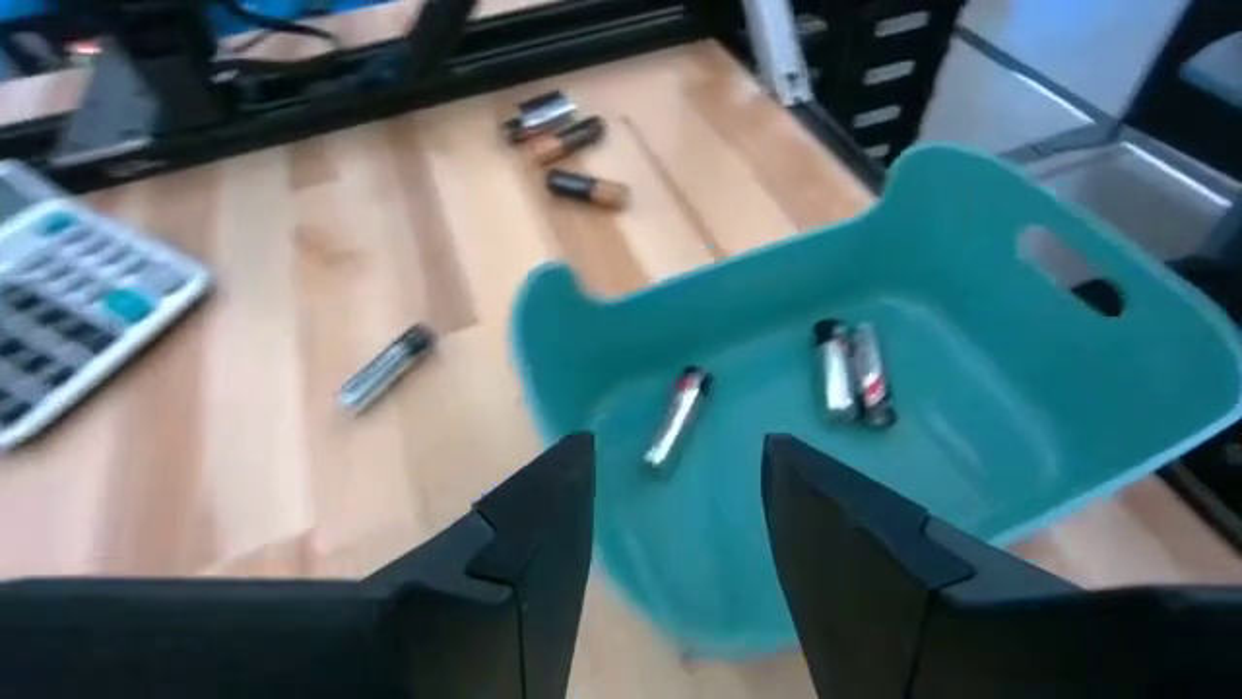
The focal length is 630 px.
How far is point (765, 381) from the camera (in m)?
0.280
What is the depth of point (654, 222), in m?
0.360
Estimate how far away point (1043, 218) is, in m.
0.236
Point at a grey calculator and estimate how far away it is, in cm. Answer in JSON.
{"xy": [101, 284], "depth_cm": 32.3}
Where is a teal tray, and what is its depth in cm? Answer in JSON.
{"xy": [1058, 397], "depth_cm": 24.7}
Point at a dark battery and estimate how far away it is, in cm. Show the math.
Position in the image: (571, 185)
Edge pixels: (545, 179), (626, 199)
Span in the image = sqrt((626 - 545)**2 + (199 - 179)**2) = 83 px
True span ~ 5.0 cm
Depth = focal length * true span / span in the image = 630 * 5.0 / 83 = 38.0 cm
